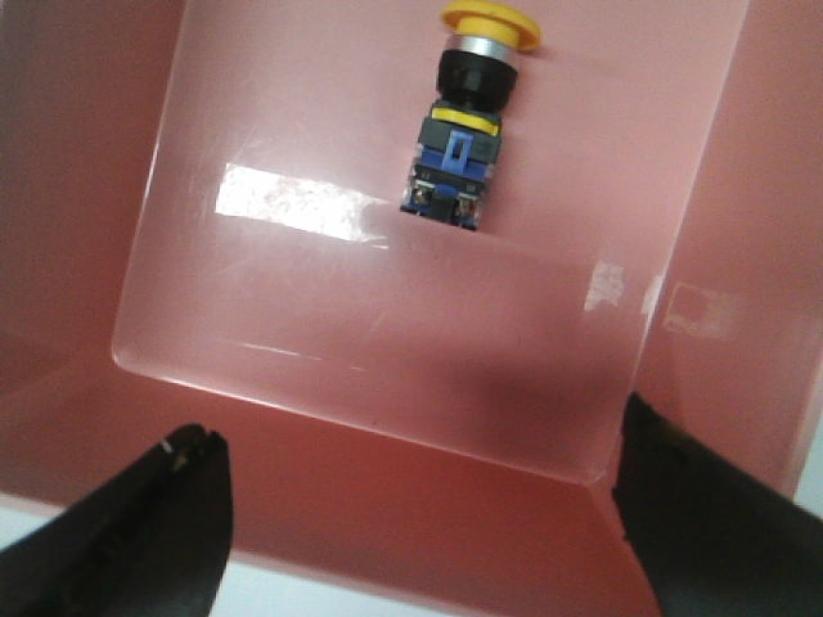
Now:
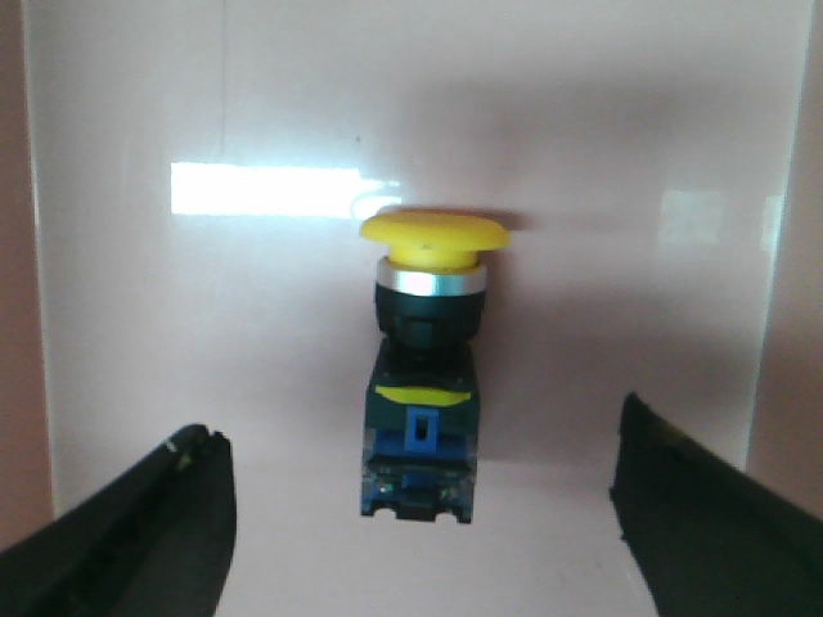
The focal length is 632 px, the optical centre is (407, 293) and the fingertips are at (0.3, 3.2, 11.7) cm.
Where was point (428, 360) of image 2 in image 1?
[472, 102]
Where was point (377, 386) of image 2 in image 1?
[434, 110]
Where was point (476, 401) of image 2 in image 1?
[499, 141]
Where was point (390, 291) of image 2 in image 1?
[455, 51]
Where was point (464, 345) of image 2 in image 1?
[497, 110]
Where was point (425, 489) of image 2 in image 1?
[447, 203]
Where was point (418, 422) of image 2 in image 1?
[456, 144]
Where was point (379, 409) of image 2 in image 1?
[431, 131]
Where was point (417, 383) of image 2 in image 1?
[463, 111]
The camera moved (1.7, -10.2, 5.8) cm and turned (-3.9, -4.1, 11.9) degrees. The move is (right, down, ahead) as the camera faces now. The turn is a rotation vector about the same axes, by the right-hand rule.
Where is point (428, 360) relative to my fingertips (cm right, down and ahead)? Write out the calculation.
In image 1: (472, 102)
Lens distortion: small
Corrected for the turn = (472, 102) rotated by (3.9, 4.1, -11.9) degrees = (473, 38)
Disparity in y = 38 - 360 = -322 px
Pixels from centre = 38 - 293 = -255 px
Depth = (focal length · move down - pixels from centre · move ahead) / disparity = (632 · (-10.2) - (-255) · 5.8) / (-322) = (-6446.4 - (-1479)) / (-322) = -4967.4 / (-322) = 15.4 cm
Right of the camera = (x - centre x) · depth / focal length = (428 - 407) · 15.4 / 632 = 0.5 cm
Down from the camera = (y - centre y) · depth / focal length = (360 - 293) · 15.4 / 632 = 1.6 cm
Offset = (right, down, depth) - fingertips = (0.5, 1.6, 15.4) - (0.3, 3.2, 11.7) = (0.2, -1.6, 3.7) cm
Between the fingers? no
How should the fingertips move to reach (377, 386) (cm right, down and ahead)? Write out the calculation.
In image 1: (434, 110)
Lens distortion: small
Corrected for the turn = (434, 110) rotated by (3.9, 4.1, -11.9) degrees = (436, 55)
Disparity in y = 55 - 386 = -331 px
Pixels from centre = 55 - 293 = -238 px
Depth = (focal length · move down - pixels from centre · move ahead) / disparity = (632 · (-10.2) - (-238) · 5.8) / (-331) = (-6446.4 - (-1380.4)) / (-331) = -5066 / (-331) = 15.3 cm
Right of the camera = (x - centre x) · depth / focal length = (377 - 407) · 15.3 / 632 = -0.7 cm
Down from the camera = (y - centre y) · depth / focal length = (386 - 293) · 15.3 / 632 = 2.3 cm
Offset = (right, down, depth) - fingertips = (-0.7, 2.3, 15.3) - (0.3, 3.2, 11.7) = (-1.0, -0.9, 3.6) cm
Between the fingers? no
